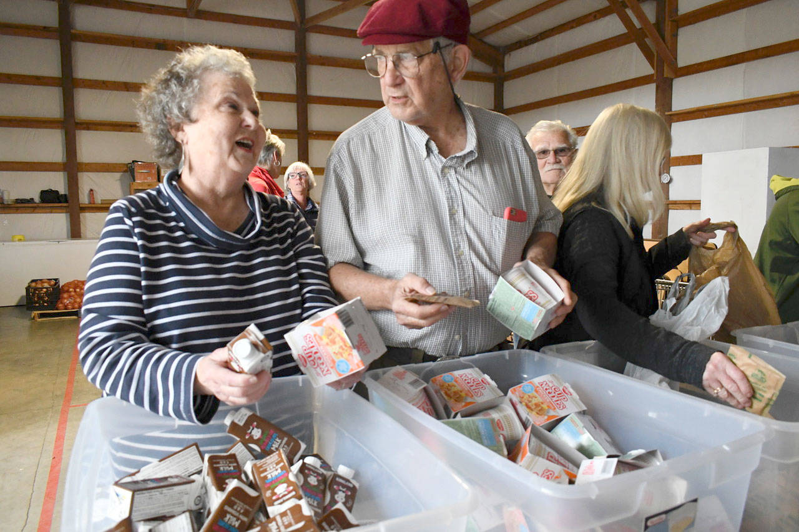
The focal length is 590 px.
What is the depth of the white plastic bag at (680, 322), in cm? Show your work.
Edge pixels: (719, 276), (646, 382)
Physical size ≈ 32.8 cm
Size in the image = √((719 - 646)² + (382 - 276)²) = 129 px
Depth = focal length × physical size / size in the image = 590 × 32.8 / 129 = 150.0 cm
